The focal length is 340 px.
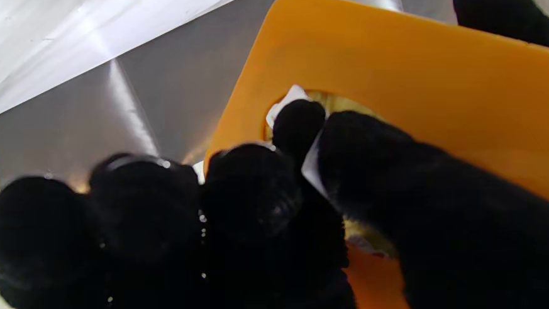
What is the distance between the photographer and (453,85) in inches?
3.73

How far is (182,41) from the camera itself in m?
0.473

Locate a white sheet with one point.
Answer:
[310,162]

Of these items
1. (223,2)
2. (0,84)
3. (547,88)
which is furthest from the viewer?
(223,2)

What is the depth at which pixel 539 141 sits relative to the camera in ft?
0.289

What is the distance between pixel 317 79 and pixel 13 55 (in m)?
0.287

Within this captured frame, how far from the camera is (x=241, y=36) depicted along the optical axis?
0.483 metres

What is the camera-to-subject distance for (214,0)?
1.375 ft

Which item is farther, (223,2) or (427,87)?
(223,2)

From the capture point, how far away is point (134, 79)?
18.46 inches

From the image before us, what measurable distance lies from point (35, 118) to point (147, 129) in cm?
16.2

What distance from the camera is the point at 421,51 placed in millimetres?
97

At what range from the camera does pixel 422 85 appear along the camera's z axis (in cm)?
9.7

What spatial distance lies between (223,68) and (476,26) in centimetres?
39.8

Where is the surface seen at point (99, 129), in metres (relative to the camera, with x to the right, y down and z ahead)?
(-0.253, -0.037, 0.468)

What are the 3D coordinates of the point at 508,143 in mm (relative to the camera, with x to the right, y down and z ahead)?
(55, -2, 90)

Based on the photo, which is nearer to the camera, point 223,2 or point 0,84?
point 0,84

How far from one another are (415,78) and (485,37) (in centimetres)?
1.7
